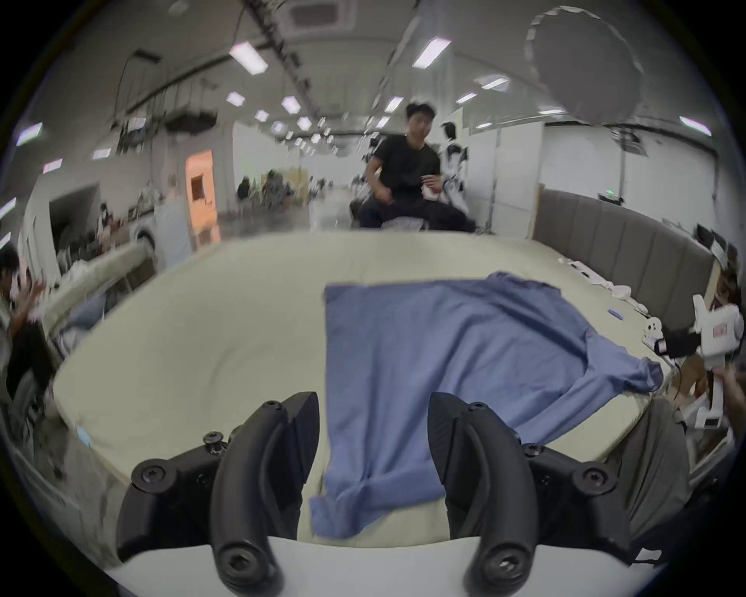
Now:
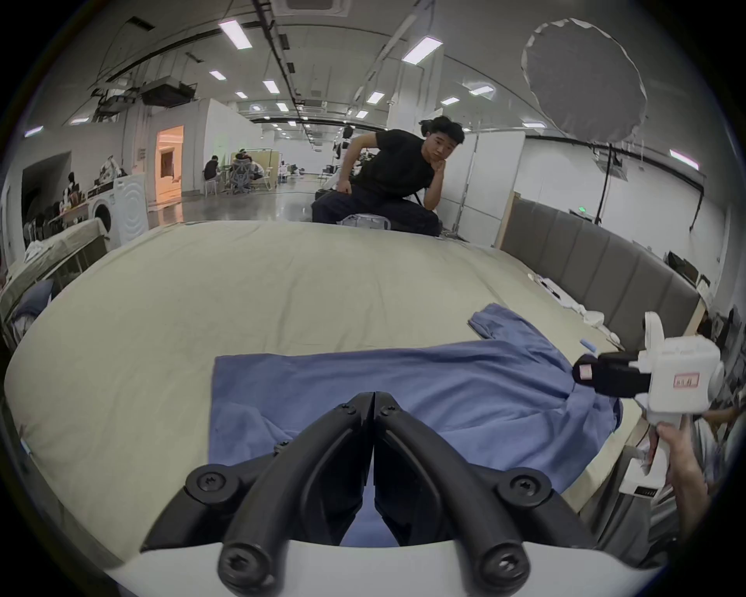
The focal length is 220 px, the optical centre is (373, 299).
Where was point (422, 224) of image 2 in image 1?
[452, 222]
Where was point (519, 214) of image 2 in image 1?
[546, 204]
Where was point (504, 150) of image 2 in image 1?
[526, 141]
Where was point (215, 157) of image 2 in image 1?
[246, 179]
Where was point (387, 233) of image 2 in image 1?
[423, 233]
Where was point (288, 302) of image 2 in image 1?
[359, 289]
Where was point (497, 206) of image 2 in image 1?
[525, 198]
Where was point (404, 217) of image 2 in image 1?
[435, 217]
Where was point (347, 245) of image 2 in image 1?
[394, 245]
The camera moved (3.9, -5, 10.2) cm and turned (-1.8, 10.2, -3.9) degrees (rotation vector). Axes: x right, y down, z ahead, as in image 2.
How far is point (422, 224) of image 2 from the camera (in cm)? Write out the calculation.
Match in image 1: (452, 222)
Lens distortion: too large to triangulate
Depth ≈ 135.8 cm
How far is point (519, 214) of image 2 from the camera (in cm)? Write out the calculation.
Match in image 1: (546, 204)
Lens distortion: too large to triangulate
Depth ≈ 100.3 cm
